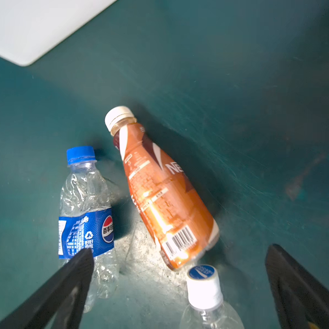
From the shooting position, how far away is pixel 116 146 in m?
0.201

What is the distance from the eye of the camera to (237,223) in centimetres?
20.3

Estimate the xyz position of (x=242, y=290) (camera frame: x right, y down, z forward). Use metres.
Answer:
(0.084, 0.125, 0.202)

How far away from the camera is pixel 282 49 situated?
19.0 centimetres

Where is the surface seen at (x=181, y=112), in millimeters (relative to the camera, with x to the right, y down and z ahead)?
(21, -59, 218)

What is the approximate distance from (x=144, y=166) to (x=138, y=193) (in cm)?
2.4

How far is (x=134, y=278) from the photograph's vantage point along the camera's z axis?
0.762 ft

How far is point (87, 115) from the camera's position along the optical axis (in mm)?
250

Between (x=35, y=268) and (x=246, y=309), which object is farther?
(x=35, y=268)

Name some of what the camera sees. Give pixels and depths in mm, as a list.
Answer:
- brown bottle (163, 193): 163 mm

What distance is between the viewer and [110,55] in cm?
24.3

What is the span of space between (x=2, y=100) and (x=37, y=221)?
0.180m

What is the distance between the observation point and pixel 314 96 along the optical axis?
0.599ft

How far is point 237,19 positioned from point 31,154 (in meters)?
0.316

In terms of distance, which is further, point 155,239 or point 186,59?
point 186,59

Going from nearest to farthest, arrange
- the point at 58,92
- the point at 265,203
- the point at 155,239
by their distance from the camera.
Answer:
the point at 155,239 → the point at 265,203 → the point at 58,92

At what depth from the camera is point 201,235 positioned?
6.11 inches

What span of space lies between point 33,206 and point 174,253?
22.2cm
